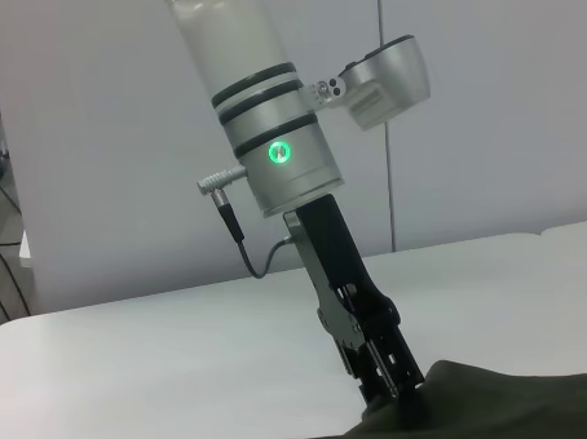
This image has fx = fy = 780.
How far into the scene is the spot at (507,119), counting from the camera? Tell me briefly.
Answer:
Seen from the camera, the spot at (507,119) lies at a depth of 897 mm.
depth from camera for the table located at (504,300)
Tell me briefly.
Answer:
Looking through the camera, the table located at (504,300) is about 730 mm away.
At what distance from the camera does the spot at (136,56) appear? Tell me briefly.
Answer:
The estimated depth of the spot at (136,56) from the camera is 791 mm.
